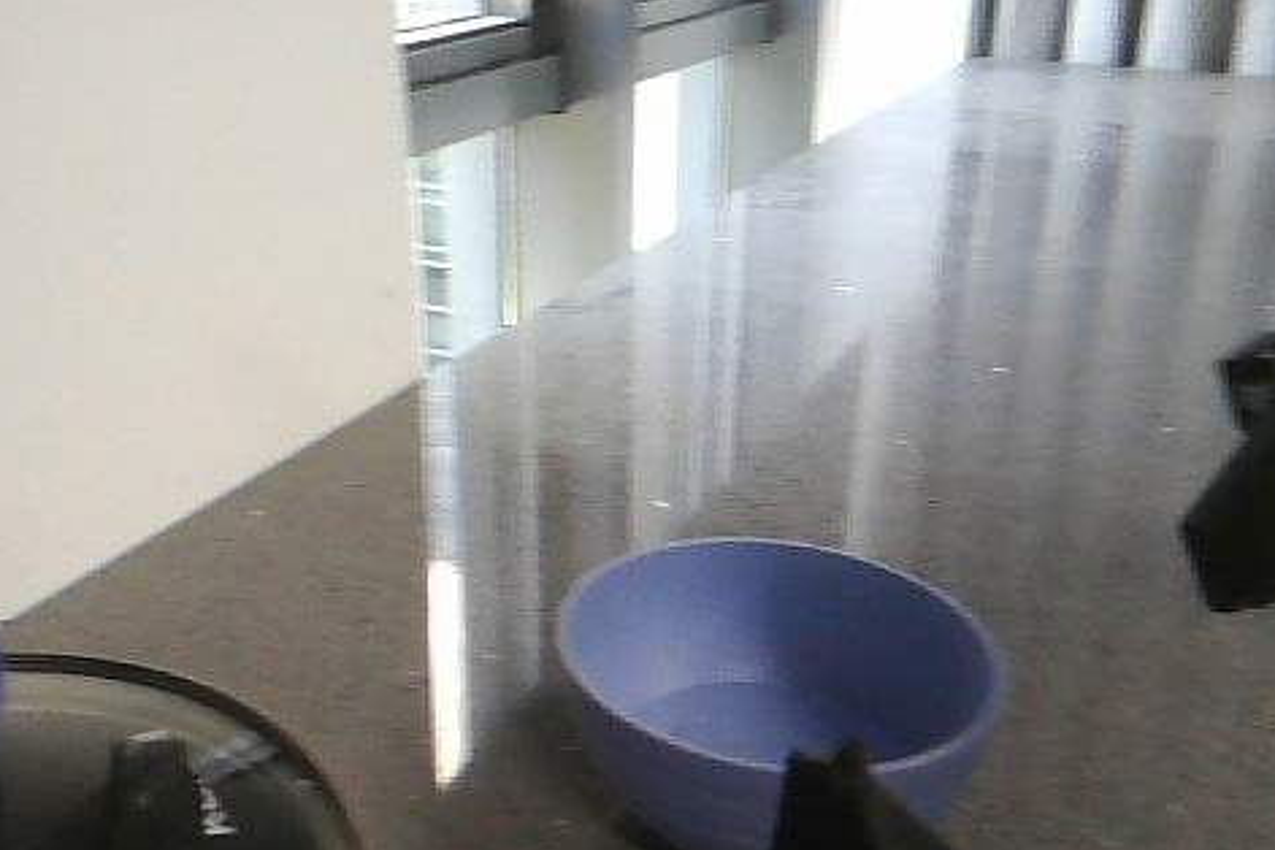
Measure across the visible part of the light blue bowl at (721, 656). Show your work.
Real span ≈ 14.9 cm
Opposite edges: (589, 747), (982, 624)
Apparent span = √((982 - 589)² + (747 - 624)²) = 412 px
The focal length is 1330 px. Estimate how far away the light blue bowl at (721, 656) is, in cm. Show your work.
Depth = focal length · real span / apparent span = 1330 · 14.9 / 412 = 48.1 cm
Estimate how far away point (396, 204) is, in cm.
79.4
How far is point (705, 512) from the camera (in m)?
0.69
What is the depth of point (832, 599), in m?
0.52
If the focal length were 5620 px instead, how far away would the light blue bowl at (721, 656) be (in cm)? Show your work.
Depth = focal length · real span / apparent span = 5620 · 14.9 / 412 = 203.2 cm
